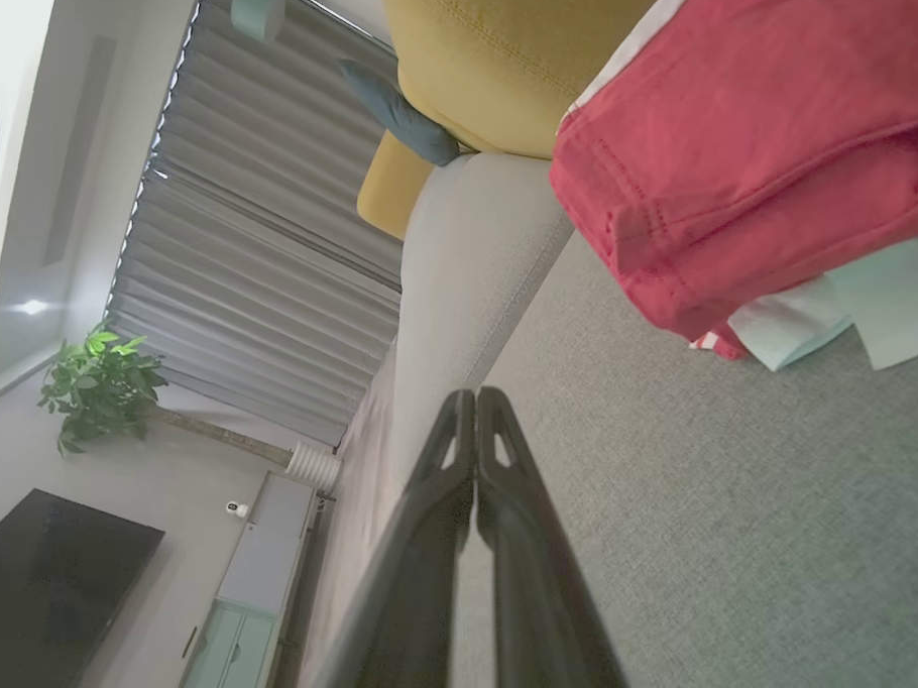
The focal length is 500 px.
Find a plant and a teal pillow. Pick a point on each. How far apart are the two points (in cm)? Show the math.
Plant: pixel (104, 378), depth ≈ 311.0 cm
Teal pillow: pixel (414, 129), depth ≈ 173.7 cm
Gap across the image ≈ 231.3 cm
Depth gap = 311.0 − 173.7 = 137.3 cm
Straight-line distance = √(gap across the image² + depth gap²) = √(231.3² + 137.3²) = 269.0 cm
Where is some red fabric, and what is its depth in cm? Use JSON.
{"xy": [848, 96], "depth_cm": 12.5}
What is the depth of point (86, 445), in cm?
315.2
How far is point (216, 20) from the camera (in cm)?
314.0
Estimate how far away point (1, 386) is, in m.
3.191
